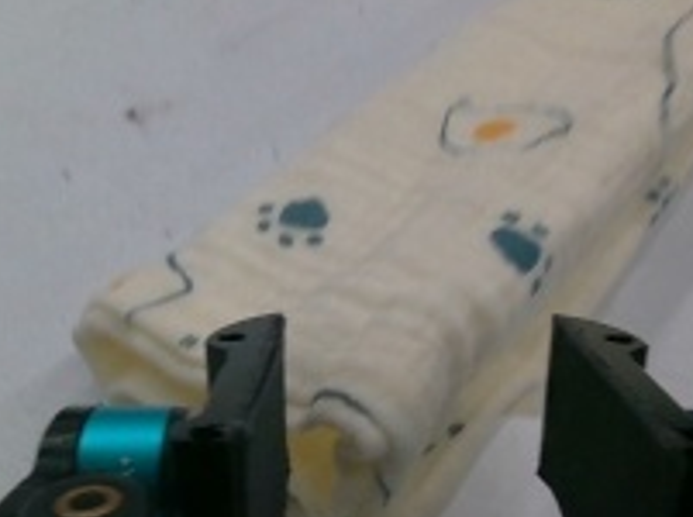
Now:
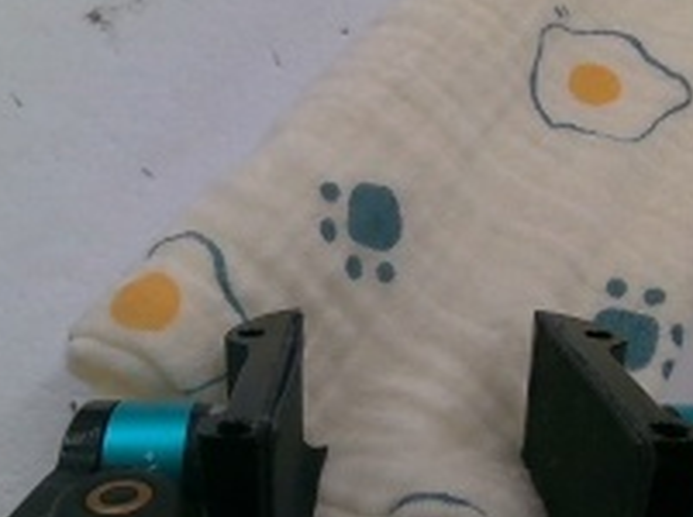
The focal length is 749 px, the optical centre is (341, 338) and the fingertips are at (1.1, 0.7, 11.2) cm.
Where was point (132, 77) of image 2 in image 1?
[159, 161]
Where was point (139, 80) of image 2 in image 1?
[164, 164]
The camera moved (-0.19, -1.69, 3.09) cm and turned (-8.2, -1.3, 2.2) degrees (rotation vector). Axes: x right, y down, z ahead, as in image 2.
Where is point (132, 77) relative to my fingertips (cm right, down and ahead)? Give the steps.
Same point in image 1: (159, 161)
Lens distortion: small
With the camera's turn undone = (159, 161) rotated by (8.2, 1.3, -2.2) degrees = (160, 52)
Shift in x = 160 − 132 = 28 px
Pixels from centre = 160 − 341 = -181 px
Depth = (focal length × move right − pixels from centre × move ahead) / shift = (749 × (-0.19) − (-181) × 3.09) / 28 = (-142.31 − (-559.29)) / 28 = 416.98 / 28 = 14.9 cm
Right of the camera = (x − centre x) × depth / focal length = (132 − 341) × 14.9 / 749 = -4.2 cm
Down from the camera = (y − centre y) × depth / focal length = (77 − 338) × 14.9 / 749 = -5.2 cm
Offset = (right, down, depth) − fingertips = (-4.2, -5.2, 14.9) − (1.1, 0.7, 11.2) = (-5.3, -5.9, 3.7) cm
Is that point where the fingertips would close? no
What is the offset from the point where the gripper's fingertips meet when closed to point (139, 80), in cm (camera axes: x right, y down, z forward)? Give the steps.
Same point in image 1: (164, 164)
Lens distortion: small
With the camera's turn undone = (164, 164) rotated by (8.2, 1.3, -2.2) degrees = (166, 55)
Shift in x = 166 − 139 = 27 px
Pixels from centre = 166 − 341 = -175 px
Depth = (focal length × move right − pixels from centre × move ahead) / shift = (749 × (-0.19) − (-175) × 3.09) / 27 = (-142.31 − (-540.75)) / 27 = 398.44 / 27 = 14.8 cm
Right of the camera = (x − centre x) × depth / focal length = (139 − 341) × 14.8 / 749 = -4.0 cm
Down from the camera = (y − centre y) × depth / focal length = (80 − 338) × 14.8 / 749 = -5.1 cm
Offset = (right, down, depth) − fingertips = (-4.0, -5.1, 14.8) − (1.1, 0.7, 11.2) = (-5.1, -5.8, 3.6) cm
Is that point where the fingertips would close? no
